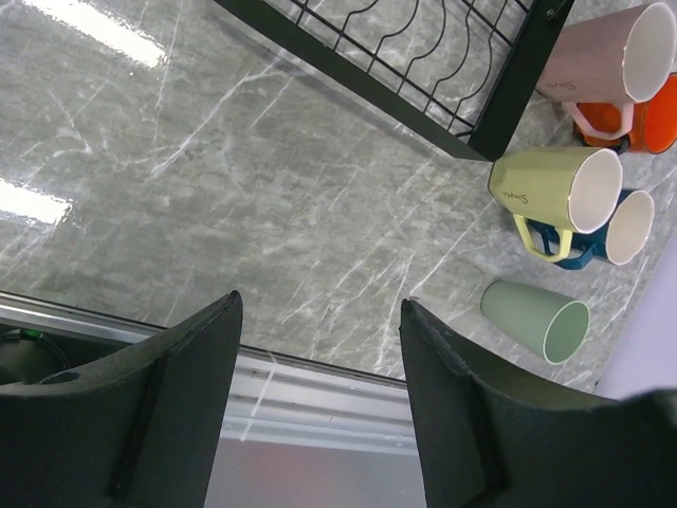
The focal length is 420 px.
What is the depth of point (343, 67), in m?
0.303
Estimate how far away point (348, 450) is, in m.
0.499
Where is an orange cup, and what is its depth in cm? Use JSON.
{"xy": [652, 134], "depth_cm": 46.5}
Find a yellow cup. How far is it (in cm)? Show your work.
Location: (563, 187)
Opposite edges: (537, 148), (591, 232)
Size in the image = sqrt((591 - 537)**2 + (232 - 148)**2) = 100 px
True size ~ 10.1 cm
Depth = focal length * true size / size in the image = 420 * 10.1 / 100 = 42.4 cm
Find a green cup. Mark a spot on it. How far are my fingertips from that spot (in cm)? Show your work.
Where the fingertips would meet: at (320, 306), depth ~ 14.9 cm
Green cup: at (546, 322), depth ~ 44.1 cm
Ahead = object depth - fingertip depth = 44.1 - 14.9 = 29.2 cm
Right of the fingertips ~ 23.0 cm
Down from the fingertips ~ 5.3 cm
Distance = sqrt(ahead**2 + right**2 + down**2) = sqrt(29.2**2 + 23.0**2 + 5.3**2) = 37.5 cm
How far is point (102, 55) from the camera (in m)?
0.286
